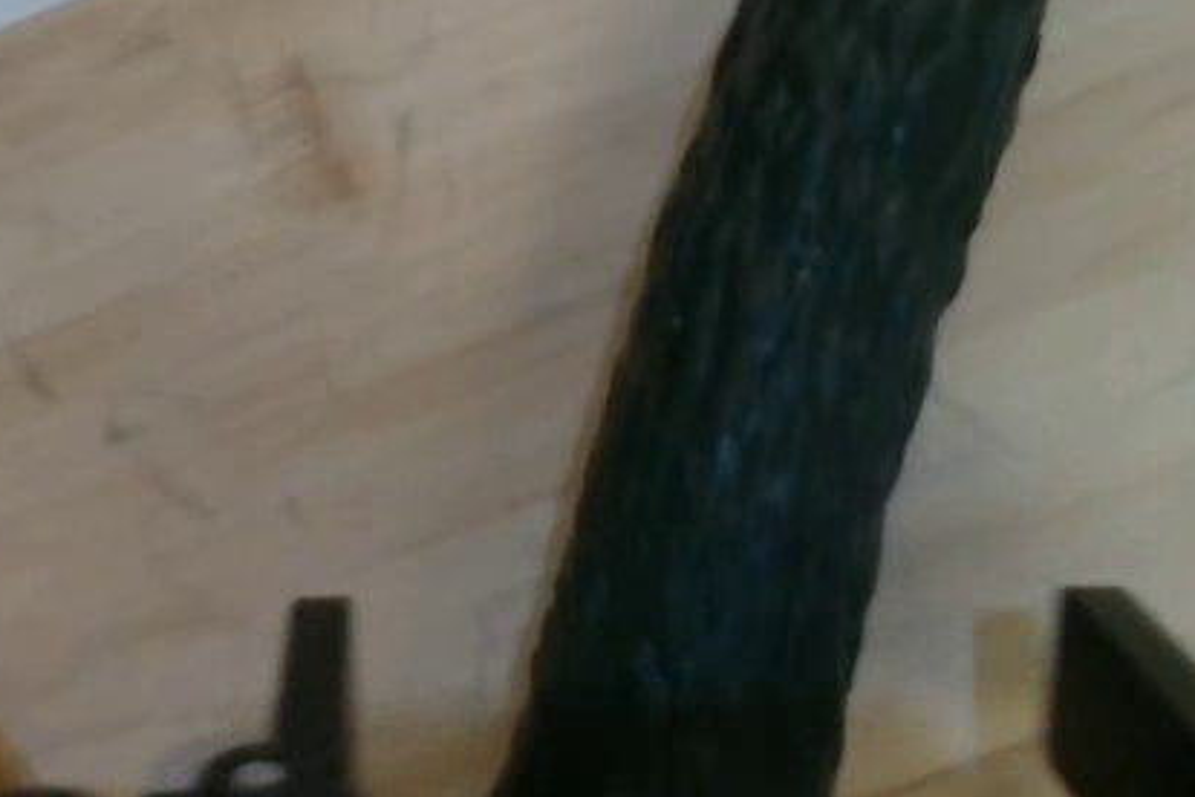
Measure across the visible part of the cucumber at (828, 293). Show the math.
True size ~ 3.4 cm
Opposite edges: (651, 247), (935, 322)
Size in the image = sqrt((935 - 651)**2 + (322 - 247)**2) = 294 px
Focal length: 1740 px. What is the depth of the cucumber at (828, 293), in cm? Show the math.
Distance from the camera = focal length * true size / size in the image = 1740 * 3.4 / 294 = 20.1 cm
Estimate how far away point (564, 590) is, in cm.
20.3
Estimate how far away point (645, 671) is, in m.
0.19
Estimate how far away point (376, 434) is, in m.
0.24
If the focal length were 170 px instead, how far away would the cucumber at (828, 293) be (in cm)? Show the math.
Distance from the camera = focal length * true size / size in the image = 170 * 3.4 / 294 = 2.0 cm
